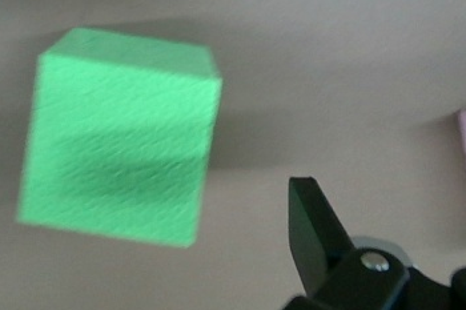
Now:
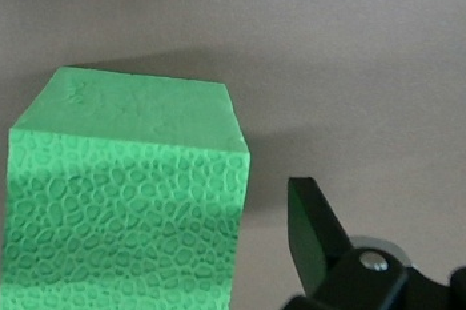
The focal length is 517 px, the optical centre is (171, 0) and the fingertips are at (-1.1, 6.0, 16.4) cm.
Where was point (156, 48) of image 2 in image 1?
[152, 17]
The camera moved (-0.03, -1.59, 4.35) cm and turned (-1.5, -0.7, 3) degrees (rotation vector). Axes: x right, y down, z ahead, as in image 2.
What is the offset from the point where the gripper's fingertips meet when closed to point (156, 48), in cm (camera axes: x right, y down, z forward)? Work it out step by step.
Same point in image 1: (152, 17)
Lens distortion: small
Corrected for the turn = (152, 17) rotated by (1.5, 0.7, -3) degrees = (159, 4)
Shift in y = 4 − 48 = -44 px
Pixels from centre = 4 − 0 = 4 px
Depth = (focal length × move down − pixels from centre × move ahead) ÷ shift = (517 × (-1.59) − 4 × 4.35) ÷ (-44) = (-822.03 − 17.4) ÷ (-44) = -839.43 ÷ (-44) = 19.1 cm
Right of the camera = (x − centre x) × depth ÷ focal length = (156 − 171) × 19.1 ÷ 517 = -0.6 cm
Down from the camera = (y − centre y) × depth ÷ focal length = (48 − 0) × 19.1 ÷ 517 = 1.8 cm
Offset = (right, down, depth) − fingertips = (-0.6, 1.8, 19.1) − (-1.1, 6.0, 16.4) = (0.5, -4.2, 2.7) cm
Is that point where the fingertips would close? no
